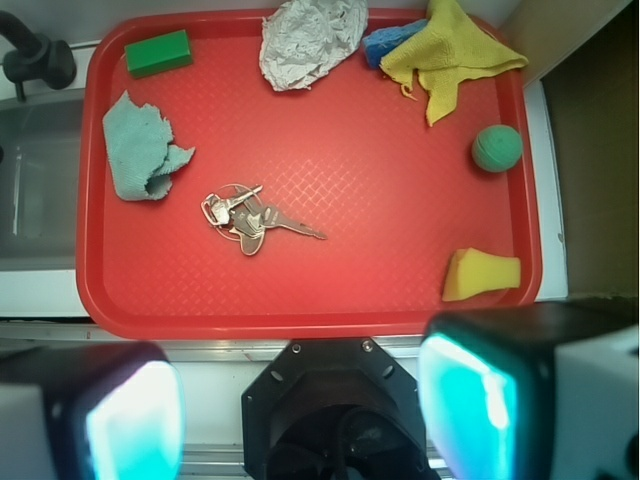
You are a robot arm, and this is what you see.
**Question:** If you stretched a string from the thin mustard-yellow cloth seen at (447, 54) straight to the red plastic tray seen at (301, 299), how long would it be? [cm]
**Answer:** About 24.9 centimeters.

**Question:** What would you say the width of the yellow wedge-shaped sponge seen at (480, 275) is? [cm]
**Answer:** About 3.7 centimeters.

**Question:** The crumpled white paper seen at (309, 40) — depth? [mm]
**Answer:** About 279 millimeters.

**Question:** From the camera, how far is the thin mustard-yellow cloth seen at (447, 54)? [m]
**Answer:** About 0.274 meters.

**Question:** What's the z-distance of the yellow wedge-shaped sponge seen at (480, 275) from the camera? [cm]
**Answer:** About 28.3 centimeters.

